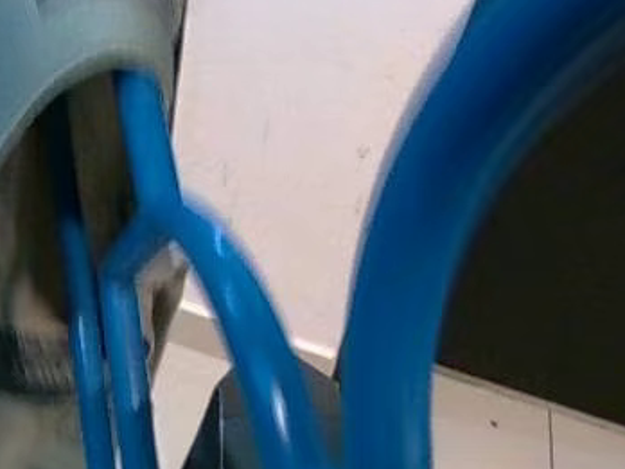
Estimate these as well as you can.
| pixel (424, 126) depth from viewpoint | 7.5 centimetres |
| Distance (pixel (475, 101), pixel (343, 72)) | 83.1 centimetres |
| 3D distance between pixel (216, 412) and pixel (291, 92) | 85.0 centimetres |
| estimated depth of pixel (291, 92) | 90.8 centimetres |
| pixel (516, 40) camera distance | 7.5 centimetres |
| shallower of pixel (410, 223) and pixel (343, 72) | pixel (410, 223) |
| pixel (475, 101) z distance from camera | 7.3 centimetres |
